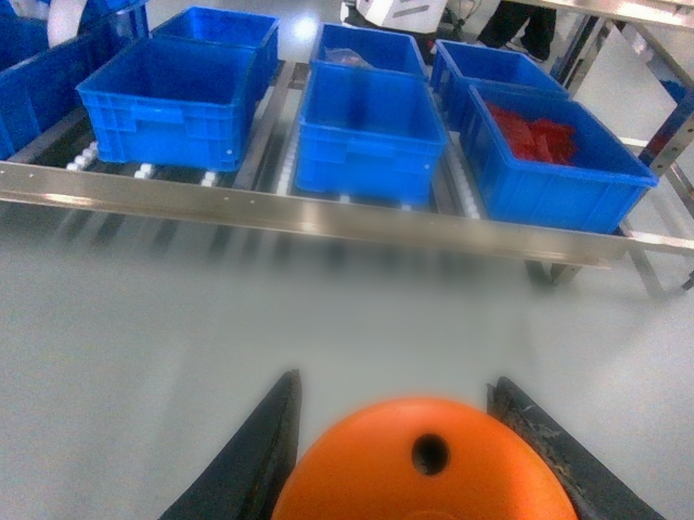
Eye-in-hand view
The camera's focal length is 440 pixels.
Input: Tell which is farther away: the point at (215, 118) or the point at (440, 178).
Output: point at (440, 178)
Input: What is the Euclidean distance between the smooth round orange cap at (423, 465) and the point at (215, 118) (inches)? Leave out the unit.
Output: 39.3
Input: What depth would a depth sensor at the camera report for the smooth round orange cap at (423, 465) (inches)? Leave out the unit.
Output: 2.7
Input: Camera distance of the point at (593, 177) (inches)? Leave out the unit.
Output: 38.2
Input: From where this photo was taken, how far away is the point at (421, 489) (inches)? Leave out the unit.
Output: 2.5
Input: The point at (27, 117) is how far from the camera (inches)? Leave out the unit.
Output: 38.4
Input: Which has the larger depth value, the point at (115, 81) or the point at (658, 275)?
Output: point at (658, 275)
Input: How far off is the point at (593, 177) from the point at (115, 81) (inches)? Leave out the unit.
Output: 45.1
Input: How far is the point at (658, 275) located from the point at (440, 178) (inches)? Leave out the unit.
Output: 37.8
